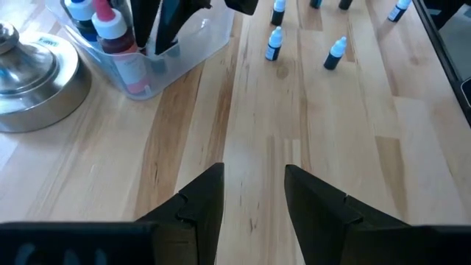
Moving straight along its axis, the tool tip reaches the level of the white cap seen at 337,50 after 25 cm.
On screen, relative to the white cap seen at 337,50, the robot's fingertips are lower.
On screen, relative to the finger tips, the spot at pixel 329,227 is lower.
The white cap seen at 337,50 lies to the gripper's right.
